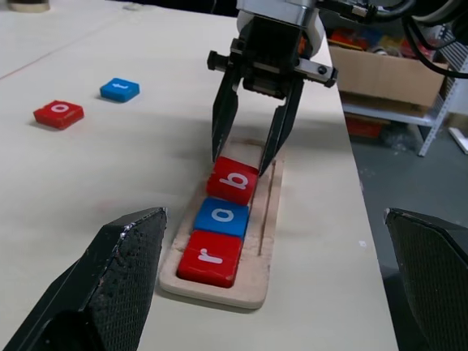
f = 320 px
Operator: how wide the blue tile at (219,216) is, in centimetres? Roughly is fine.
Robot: Around 3cm
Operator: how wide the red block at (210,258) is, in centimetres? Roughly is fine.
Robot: Around 3cm
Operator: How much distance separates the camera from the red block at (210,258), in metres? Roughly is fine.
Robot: Around 0.18m
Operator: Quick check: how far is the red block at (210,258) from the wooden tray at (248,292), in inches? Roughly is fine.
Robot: Around 1in
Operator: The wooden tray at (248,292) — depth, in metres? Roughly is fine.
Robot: Around 0.17m
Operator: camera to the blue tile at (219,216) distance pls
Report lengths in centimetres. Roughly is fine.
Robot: Around 21cm
